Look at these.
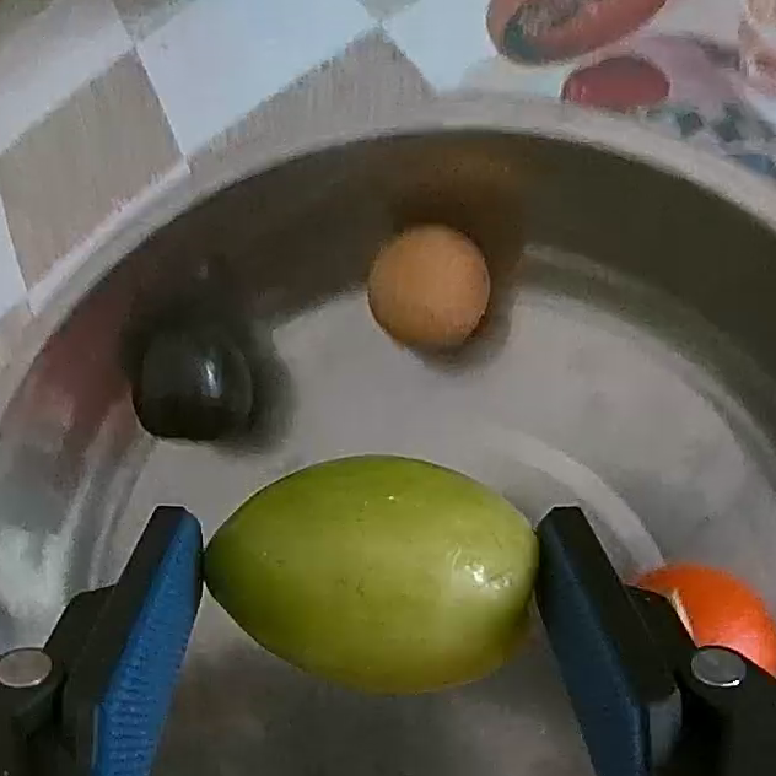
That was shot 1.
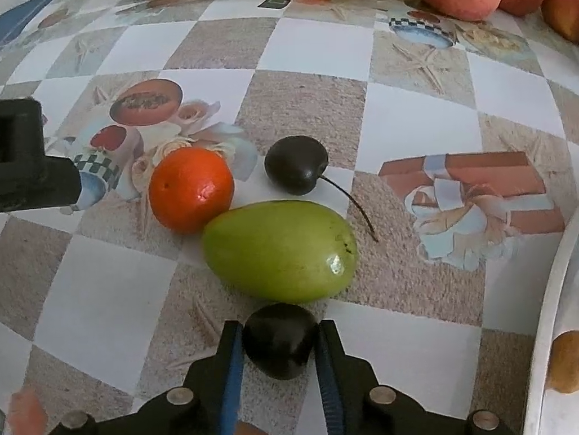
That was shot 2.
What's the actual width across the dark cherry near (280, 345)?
2.3 centimetres.
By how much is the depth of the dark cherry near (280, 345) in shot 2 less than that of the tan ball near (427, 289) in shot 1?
4.4 centimetres.
